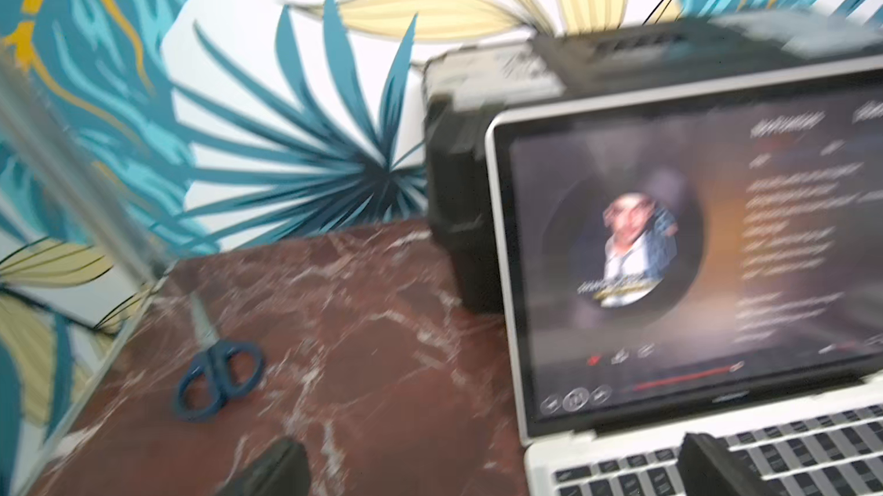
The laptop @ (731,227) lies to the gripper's right.
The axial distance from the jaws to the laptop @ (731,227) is 14.9 cm.
